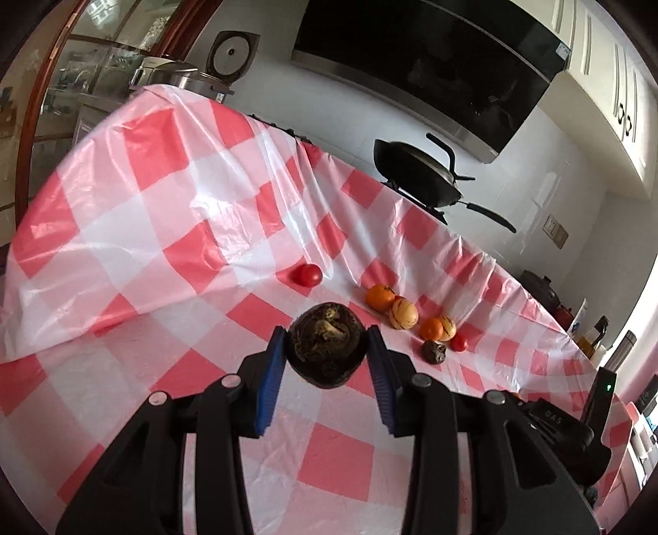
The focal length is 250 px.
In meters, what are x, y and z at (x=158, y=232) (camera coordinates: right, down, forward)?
(-0.139, -0.032, 0.172)

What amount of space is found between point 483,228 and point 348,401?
3.282 ft

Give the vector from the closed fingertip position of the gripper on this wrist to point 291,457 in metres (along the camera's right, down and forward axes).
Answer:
(-0.025, 0.092, 0.007)

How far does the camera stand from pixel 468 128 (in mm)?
711

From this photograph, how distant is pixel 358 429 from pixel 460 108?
98.1 cm

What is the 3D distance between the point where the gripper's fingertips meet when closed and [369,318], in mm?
245

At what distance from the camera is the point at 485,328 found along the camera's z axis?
41.8 centimetres

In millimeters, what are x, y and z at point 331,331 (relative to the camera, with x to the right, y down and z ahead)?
(1, 27, 111)

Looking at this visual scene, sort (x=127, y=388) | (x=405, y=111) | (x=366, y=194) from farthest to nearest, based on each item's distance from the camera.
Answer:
(x=405, y=111) → (x=366, y=194) → (x=127, y=388)

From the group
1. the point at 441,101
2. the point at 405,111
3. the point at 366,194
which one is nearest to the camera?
the point at 366,194

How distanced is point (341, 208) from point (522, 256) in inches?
39.42

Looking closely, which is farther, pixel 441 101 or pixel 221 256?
pixel 441 101

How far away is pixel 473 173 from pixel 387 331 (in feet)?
2.802

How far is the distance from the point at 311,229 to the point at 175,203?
221 mm

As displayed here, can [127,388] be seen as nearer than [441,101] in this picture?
Yes

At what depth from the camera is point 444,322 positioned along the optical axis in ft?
1.331

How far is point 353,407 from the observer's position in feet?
0.674

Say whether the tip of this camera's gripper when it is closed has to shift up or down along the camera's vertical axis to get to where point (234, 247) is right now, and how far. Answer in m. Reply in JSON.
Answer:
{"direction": "up", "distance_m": 0.060}

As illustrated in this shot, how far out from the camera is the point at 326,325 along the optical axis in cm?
11.3

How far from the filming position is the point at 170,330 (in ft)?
0.572

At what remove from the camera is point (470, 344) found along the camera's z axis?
17.06 inches

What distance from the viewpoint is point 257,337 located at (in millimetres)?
225

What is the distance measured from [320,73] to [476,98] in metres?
0.622

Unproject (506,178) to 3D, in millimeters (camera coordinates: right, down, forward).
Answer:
(749, -388, 819)

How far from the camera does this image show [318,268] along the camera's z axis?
0.353 m

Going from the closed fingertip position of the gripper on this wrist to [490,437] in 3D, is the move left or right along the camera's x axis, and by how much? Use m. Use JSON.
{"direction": "right", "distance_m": 0.045}
